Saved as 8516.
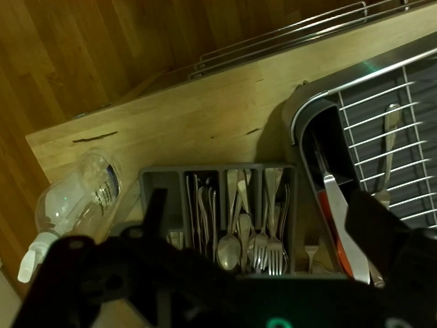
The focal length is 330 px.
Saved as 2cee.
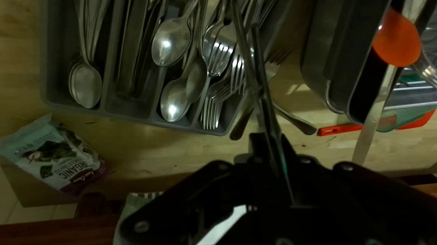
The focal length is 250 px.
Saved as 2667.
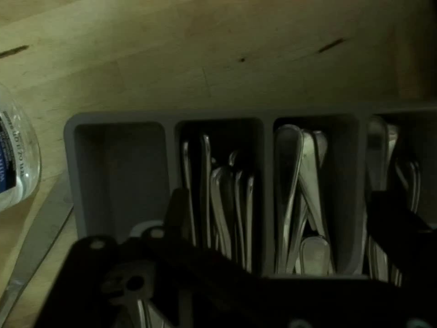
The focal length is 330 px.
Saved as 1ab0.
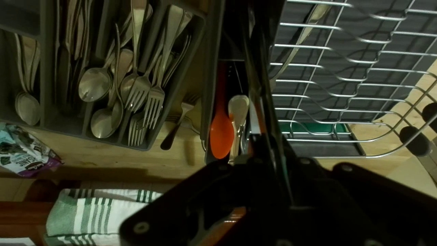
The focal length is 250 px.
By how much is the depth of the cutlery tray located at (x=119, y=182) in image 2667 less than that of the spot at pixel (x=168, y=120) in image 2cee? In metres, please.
0.10 metres.

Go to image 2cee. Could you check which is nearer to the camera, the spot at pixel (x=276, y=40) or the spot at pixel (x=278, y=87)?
The spot at pixel (x=276, y=40).

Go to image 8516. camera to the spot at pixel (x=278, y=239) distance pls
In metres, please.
Roughly 0.61 metres.

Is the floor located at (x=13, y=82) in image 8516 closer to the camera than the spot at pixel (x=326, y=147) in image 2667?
Nope.

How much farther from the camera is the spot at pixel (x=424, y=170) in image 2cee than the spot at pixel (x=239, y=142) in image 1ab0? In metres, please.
0.36 metres.

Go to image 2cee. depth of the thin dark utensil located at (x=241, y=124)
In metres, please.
Roughly 0.45 metres.

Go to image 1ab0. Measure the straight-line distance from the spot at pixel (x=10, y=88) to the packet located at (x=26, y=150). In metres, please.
Roughly 0.13 metres.

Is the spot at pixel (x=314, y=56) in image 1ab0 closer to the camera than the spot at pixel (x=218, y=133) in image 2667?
Nope.

